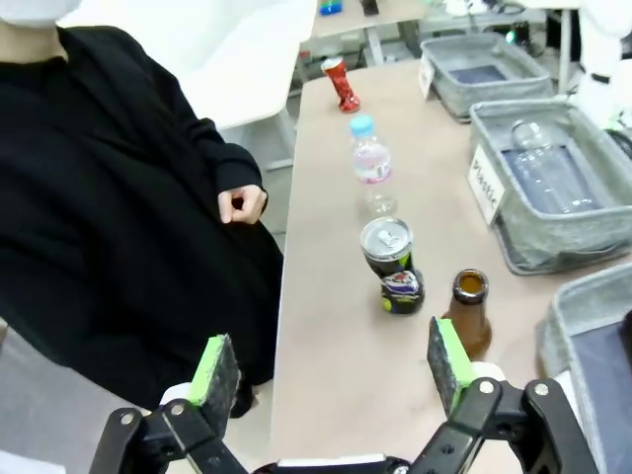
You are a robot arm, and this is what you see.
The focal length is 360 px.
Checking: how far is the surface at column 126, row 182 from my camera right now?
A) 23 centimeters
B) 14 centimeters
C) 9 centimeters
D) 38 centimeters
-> D) 38 centimeters
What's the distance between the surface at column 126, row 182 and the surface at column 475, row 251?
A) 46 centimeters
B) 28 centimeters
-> A) 46 centimeters
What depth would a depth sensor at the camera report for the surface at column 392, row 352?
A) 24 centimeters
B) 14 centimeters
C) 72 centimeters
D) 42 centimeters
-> D) 42 centimeters
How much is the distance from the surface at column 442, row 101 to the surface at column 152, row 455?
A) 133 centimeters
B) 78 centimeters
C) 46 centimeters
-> B) 78 centimeters
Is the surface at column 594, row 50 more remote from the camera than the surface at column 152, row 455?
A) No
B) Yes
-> B) Yes
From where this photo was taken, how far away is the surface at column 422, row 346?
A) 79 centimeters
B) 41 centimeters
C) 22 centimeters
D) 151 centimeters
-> B) 41 centimeters
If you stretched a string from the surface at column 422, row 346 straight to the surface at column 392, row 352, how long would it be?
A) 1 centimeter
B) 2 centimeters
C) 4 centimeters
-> C) 4 centimeters
